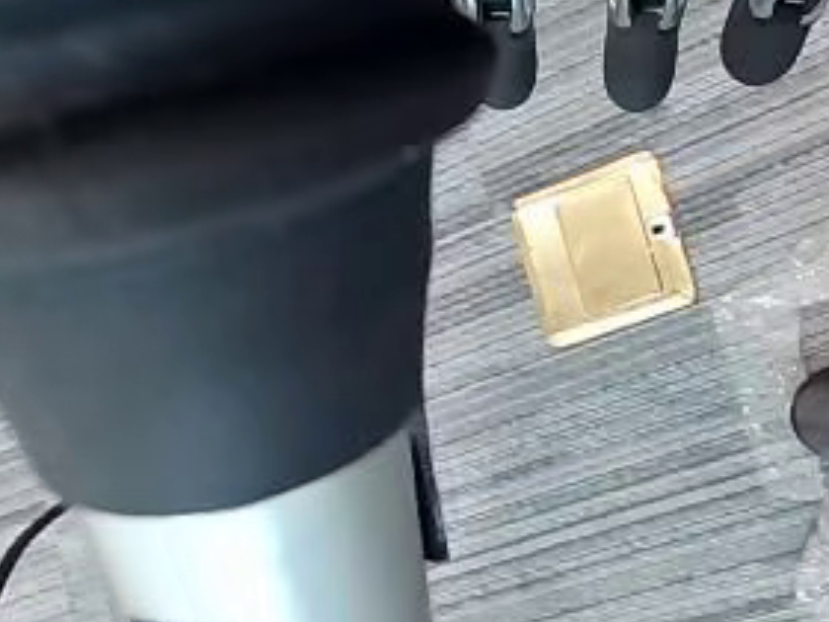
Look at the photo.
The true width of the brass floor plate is 0.108 meters.
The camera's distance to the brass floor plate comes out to 0.638 meters.
